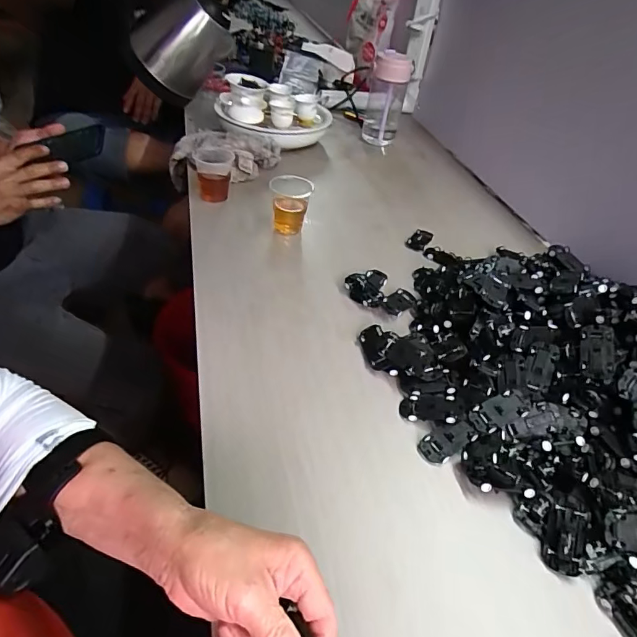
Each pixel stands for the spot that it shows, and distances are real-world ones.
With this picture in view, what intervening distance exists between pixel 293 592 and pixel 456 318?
1.180 ft

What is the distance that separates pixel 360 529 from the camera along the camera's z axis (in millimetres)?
390

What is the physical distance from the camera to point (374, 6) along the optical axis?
4.024 feet

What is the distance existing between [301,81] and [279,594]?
124.9cm

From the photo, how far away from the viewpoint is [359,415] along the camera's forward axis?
474 millimetres

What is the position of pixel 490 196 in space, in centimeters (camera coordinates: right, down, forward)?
(33.1, -23.5, 86.4)

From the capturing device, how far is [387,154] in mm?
988

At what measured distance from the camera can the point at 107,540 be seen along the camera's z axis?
302mm

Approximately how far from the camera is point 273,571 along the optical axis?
270 mm

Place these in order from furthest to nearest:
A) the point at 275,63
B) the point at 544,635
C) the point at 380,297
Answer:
the point at 275,63
the point at 380,297
the point at 544,635

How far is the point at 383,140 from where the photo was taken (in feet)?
3.331

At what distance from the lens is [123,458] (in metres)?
0.327

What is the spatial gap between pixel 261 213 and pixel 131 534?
577 mm

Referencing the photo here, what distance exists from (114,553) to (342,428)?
232 millimetres

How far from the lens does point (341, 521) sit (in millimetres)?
396

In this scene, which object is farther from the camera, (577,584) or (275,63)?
(275,63)

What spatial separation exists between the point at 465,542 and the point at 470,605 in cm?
4.8

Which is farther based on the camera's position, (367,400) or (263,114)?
(263,114)

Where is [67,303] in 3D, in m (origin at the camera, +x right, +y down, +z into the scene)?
(-0.509, -0.029, 0.906)

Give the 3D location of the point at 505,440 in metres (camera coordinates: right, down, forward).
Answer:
(0.191, 0.124, 0.456)

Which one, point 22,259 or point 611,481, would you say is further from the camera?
point 22,259

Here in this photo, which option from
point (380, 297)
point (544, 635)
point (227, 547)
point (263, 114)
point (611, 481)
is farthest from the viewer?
point (263, 114)

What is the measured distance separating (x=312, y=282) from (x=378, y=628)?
41.6cm
